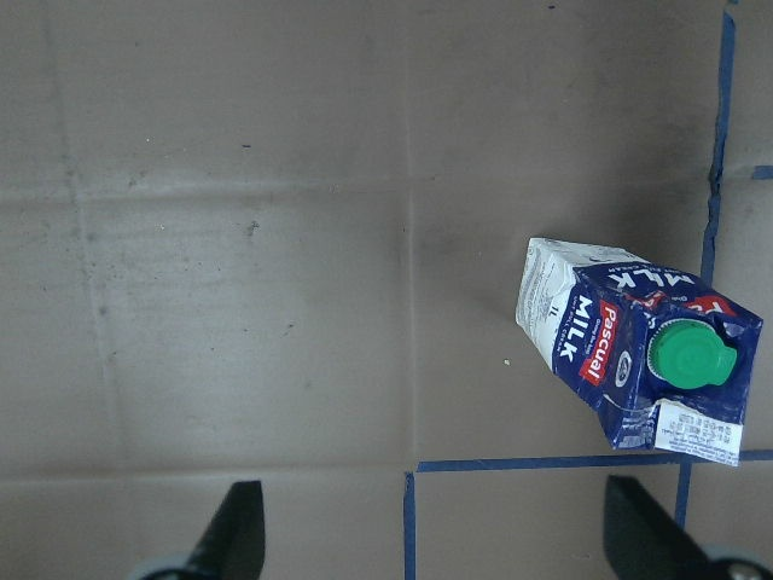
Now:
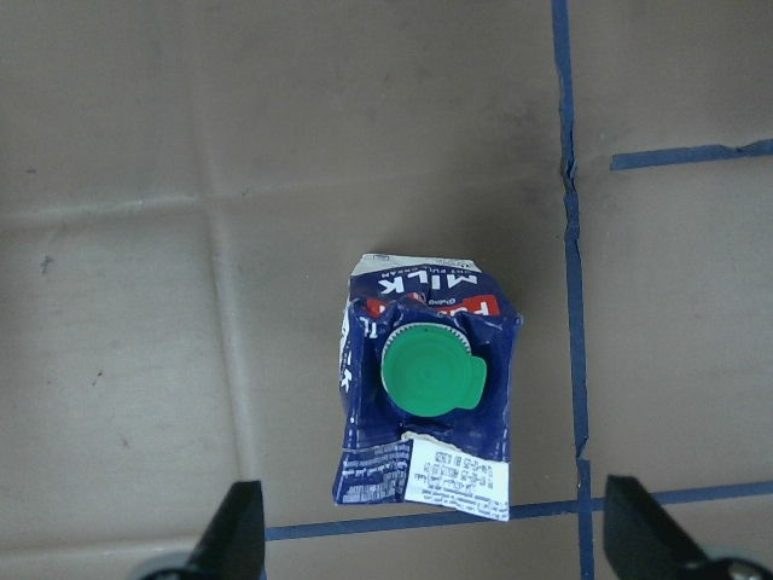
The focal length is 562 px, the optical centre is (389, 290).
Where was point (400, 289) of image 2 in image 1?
[631, 284]
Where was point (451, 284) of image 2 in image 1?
[671, 282]
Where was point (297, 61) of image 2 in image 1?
[494, 63]
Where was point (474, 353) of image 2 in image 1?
[726, 344]
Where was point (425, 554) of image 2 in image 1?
[550, 490]
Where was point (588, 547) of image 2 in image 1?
[685, 492]
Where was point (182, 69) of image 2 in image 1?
[391, 63]
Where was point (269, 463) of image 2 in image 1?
[430, 409]
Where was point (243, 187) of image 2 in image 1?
[433, 173]
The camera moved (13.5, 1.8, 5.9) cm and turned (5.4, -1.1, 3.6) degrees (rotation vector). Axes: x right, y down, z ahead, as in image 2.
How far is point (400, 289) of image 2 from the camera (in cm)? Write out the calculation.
Match in image 1: (631, 284)
Lens distortion: small
Corrected for the turn = (631, 284) rotated by (-5.4, 1.1, -3.6) degrees = (645, 321)
Parallax in x = 645 - 400 = 245 px
Pixels from centre = 645 - 389 = 256 px
Depth = (focal length * move right - pixels from centre * move ahead) / parallax = (562 * 13.5 - 256 * 5.9) / 245 = (7587 - 1510.4) / 245 = 6076.6 / 245 = 24.8 cm
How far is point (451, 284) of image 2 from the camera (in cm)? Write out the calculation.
Match in image 1: (671, 282)
Lens distortion: small
Corrected for the turn = (671, 282) rotated by (-5.4, 1.1, -3.6) degrees = (686, 317)
Parallax in x = 686 - 451 = 235 px
Pixels from centre = 686 - 389 = 297 px
Depth = (focal length * move right - pixels from centre * move ahead) / parallax = (562 * 13.5 - 297 * 5.9) / 235 = (7587 - 1752.3) / 235 = 5834.7 / 235 = 24.8 cm
